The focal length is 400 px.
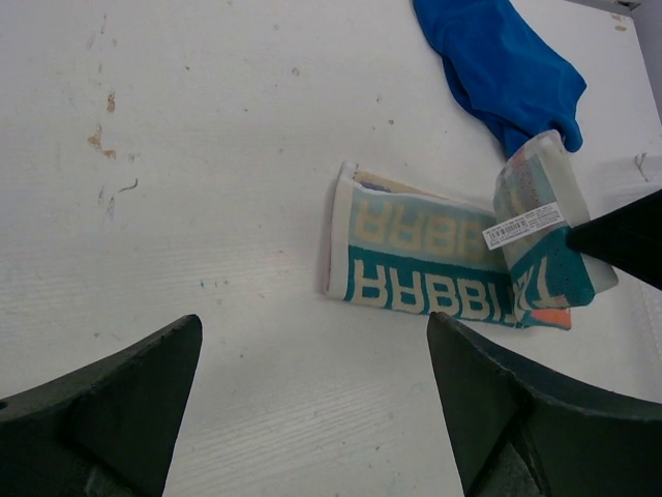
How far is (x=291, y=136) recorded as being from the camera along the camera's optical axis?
14.34 inches

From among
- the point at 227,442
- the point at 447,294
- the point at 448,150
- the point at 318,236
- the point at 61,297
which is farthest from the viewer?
the point at 448,150

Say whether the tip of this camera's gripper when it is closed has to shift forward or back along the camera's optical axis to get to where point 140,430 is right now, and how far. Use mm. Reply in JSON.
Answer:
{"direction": "back", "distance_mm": 50}

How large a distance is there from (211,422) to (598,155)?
1.942 feet

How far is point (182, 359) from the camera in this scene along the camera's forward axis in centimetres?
12.7

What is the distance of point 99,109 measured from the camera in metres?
0.30

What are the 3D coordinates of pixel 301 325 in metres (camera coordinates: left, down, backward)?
(0.030, 0.062, -0.338)

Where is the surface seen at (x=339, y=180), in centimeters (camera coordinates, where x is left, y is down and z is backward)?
(-0.2, -6.6, -37.3)

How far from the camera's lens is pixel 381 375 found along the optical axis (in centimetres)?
36.0

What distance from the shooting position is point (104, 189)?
29.3 cm

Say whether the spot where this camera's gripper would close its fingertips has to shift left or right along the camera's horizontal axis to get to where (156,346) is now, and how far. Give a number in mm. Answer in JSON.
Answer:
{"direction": "left", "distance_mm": 41}

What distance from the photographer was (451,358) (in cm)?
12.0

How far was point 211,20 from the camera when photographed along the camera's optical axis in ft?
1.16

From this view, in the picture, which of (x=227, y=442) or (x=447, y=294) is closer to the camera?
(x=227, y=442)

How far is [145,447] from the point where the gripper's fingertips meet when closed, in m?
0.07

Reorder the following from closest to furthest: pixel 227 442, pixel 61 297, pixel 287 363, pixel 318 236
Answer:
pixel 61 297 < pixel 227 442 < pixel 287 363 < pixel 318 236

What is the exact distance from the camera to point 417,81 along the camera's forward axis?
442 mm

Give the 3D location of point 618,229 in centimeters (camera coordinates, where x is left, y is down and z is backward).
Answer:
(-17.0, -1.4, -24.1)

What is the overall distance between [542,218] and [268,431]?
25.7 cm

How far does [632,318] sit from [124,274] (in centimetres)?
59.9

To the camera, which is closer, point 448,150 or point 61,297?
point 61,297

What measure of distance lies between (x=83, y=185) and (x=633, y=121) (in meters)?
0.74

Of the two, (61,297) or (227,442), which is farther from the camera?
(227,442)

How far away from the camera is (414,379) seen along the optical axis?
1.227 ft

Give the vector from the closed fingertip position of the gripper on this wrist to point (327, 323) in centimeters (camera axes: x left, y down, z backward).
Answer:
(0.1, 3.7, -19.9)

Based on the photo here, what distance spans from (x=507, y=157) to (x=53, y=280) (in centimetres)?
46.7

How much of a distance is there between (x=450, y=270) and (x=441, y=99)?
195 millimetres
